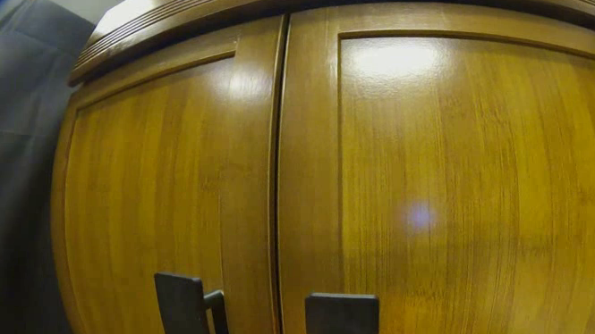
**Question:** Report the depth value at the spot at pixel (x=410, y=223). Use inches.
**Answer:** I'd say 5.3 inches.

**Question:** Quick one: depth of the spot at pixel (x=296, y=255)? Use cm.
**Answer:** Around 14.8 centimetres.

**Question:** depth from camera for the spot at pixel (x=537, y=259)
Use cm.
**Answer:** Around 10.5 centimetres.

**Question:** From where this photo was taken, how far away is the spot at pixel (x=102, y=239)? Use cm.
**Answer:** 21.0 centimetres or so.

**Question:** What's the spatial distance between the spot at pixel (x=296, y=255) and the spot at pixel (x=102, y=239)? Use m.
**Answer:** Best guess: 0.190 metres.

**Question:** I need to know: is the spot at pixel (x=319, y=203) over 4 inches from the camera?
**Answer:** Yes

